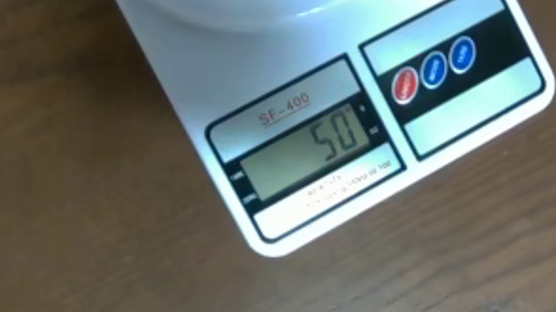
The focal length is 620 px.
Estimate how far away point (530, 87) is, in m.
0.269
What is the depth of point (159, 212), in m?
0.265
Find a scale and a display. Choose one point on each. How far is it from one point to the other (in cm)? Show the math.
Scale: pixel (339, 44), depth ≈ 25.8 cm
Display: pixel (331, 138), depth ≈ 25.7 cm
Offset in the image plane ≈ 4.0 cm
Depth offset = 25.8 − 25.7 = 0.1 cm
Straight-line distance = √(offset in the image plane² + depth offset²) = √(4.0² + 0.1²) = 4.0 cm
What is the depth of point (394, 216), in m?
0.273
